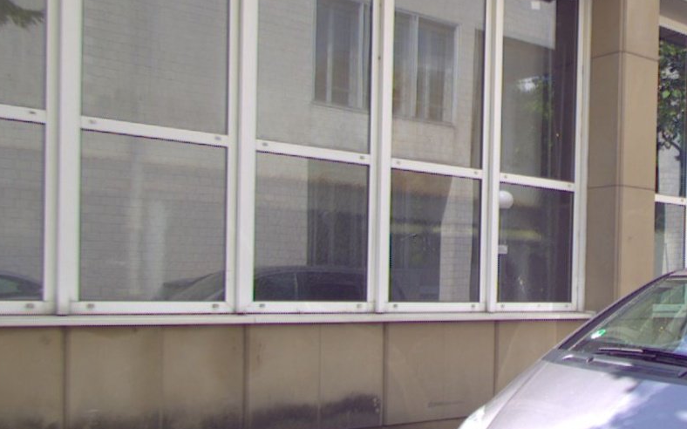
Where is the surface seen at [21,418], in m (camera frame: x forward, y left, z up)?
(5.65, 1.90, -1.20)

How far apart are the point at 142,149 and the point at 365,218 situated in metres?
1.71

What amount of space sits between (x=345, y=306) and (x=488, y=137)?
6.78 ft

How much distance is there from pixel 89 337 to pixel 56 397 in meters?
0.40

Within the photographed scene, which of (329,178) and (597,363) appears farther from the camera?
(329,178)

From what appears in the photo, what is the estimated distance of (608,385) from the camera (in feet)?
12.3

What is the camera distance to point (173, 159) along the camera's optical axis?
685cm

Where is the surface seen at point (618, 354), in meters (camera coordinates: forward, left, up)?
(4.13, -1.37, -0.66)

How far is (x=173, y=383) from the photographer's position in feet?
20.0

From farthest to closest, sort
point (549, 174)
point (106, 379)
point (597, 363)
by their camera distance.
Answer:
point (549, 174) > point (106, 379) > point (597, 363)

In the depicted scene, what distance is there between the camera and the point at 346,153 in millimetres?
7089

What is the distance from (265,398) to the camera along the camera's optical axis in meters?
6.44

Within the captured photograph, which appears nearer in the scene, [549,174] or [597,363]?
[597,363]

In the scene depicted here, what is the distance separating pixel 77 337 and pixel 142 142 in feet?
4.69

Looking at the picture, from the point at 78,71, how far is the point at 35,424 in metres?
2.29

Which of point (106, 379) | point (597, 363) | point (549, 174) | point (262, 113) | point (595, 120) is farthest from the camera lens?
point (549, 174)

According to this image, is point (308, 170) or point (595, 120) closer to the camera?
point (308, 170)

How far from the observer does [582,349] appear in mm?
4336

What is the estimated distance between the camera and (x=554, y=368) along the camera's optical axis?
415 cm

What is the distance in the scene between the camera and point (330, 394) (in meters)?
6.72

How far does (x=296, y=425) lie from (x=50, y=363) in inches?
68.4

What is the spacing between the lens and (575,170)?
830 cm

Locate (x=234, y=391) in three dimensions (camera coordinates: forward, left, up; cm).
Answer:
(634, 75, -121)
